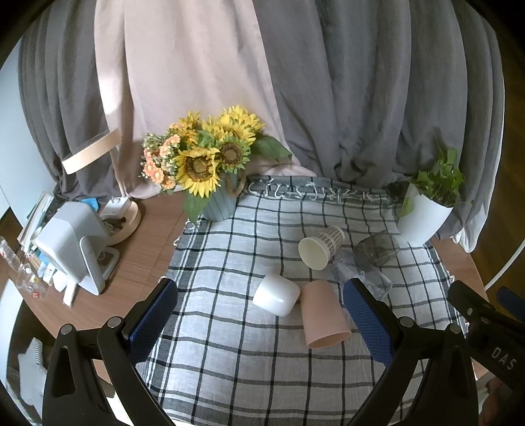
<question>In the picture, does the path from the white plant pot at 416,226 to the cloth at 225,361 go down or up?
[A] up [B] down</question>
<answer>[B] down</answer>
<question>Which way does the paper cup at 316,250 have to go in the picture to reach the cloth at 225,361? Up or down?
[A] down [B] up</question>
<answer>[A] down</answer>
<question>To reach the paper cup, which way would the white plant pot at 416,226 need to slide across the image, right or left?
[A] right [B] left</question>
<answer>[B] left</answer>
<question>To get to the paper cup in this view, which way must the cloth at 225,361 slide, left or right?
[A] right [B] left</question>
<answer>[A] right</answer>
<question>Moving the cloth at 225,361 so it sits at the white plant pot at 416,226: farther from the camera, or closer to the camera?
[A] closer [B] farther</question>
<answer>[B] farther</answer>
